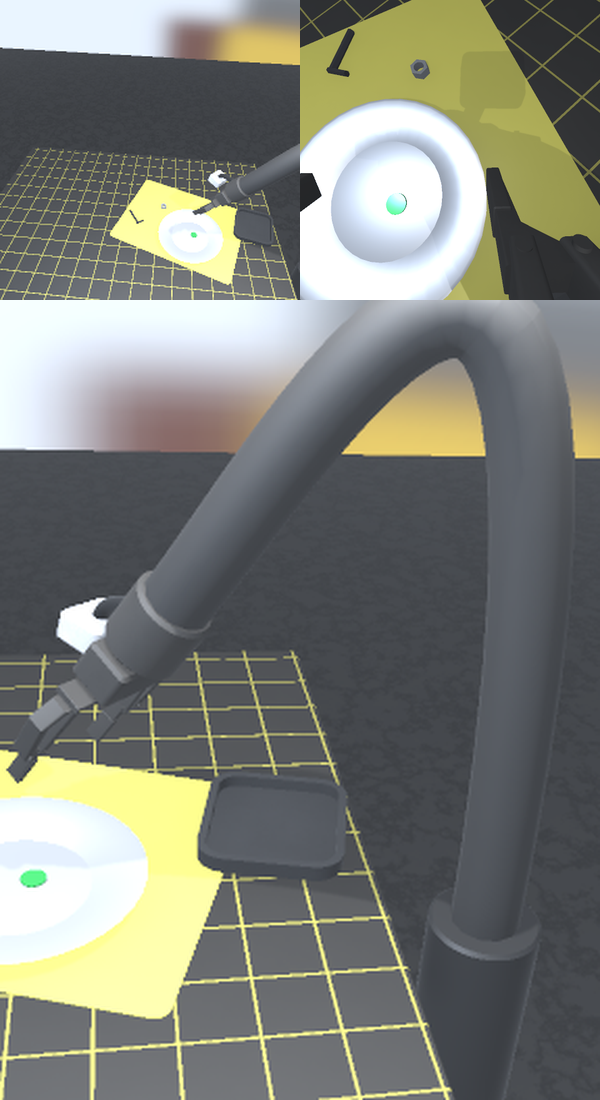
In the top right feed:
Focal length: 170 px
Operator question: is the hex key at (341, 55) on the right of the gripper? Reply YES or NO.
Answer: NO
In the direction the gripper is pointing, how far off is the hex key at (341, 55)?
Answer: ~18.2cm
